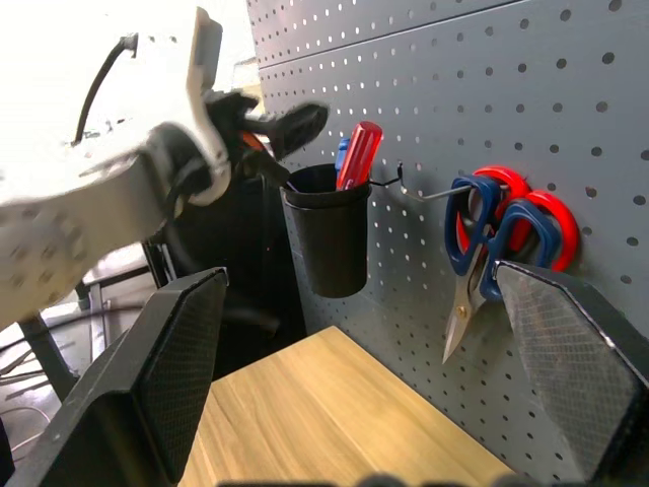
Q1. Find the true width of the red screwdriver. Round it.
A1. around 2 cm

Q2. What size is the red screwdriver along its longest edge? Round it.
A2. around 6 cm

Q3. Along the viewing direction, how far away is the red screwdriver? Round it.
A3. around 33 cm

